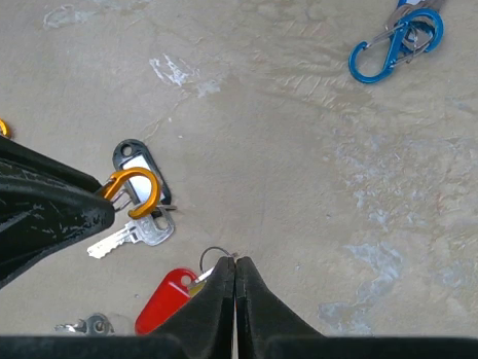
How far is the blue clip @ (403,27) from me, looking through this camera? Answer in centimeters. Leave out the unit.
21.2

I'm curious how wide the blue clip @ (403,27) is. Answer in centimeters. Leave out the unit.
2.0

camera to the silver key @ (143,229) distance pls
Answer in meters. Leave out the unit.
0.230

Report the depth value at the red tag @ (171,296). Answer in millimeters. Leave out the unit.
226

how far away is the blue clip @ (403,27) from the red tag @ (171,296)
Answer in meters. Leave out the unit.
0.192

